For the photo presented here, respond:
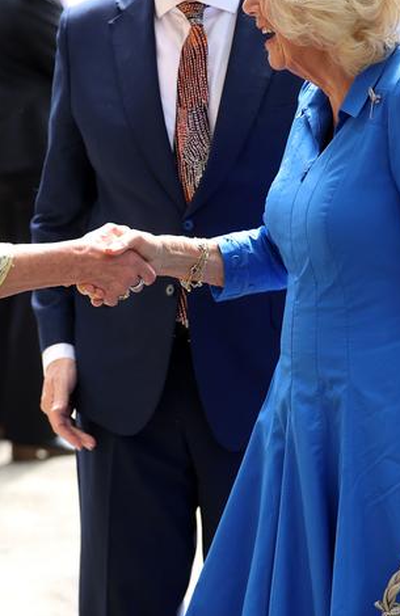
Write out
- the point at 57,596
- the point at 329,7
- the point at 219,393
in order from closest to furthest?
the point at 329,7
the point at 219,393
the point at 57,596

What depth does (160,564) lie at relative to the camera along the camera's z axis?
4.06 meters

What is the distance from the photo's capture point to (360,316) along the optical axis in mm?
3315

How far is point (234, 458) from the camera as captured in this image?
12.9 ft

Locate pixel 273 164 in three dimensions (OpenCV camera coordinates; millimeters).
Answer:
(154, -301, 3910)

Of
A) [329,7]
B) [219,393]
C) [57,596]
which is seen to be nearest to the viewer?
[329,7]

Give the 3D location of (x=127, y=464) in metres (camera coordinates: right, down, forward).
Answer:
(-0.16, 0.34, 3.98)

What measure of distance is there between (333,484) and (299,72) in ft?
2.49

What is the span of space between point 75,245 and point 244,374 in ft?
1.79

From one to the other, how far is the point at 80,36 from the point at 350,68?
88 centimetres

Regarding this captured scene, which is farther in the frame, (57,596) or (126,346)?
(57,596)

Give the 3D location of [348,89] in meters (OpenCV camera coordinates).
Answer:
(0.27, -0.39, 3.38)

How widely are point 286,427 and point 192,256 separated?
45 cm

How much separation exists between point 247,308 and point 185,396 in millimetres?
229

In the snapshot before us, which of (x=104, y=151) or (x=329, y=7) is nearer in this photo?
(x=329, y=7)

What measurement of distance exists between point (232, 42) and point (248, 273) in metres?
0.51

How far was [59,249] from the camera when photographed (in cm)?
353

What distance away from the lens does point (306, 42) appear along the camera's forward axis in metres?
3.36

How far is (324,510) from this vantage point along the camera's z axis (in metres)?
3.35

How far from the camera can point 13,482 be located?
7.86m

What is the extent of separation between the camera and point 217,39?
394 centimetres

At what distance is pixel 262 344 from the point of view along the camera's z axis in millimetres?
3936

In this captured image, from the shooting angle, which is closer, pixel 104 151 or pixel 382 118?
pixel 382 118
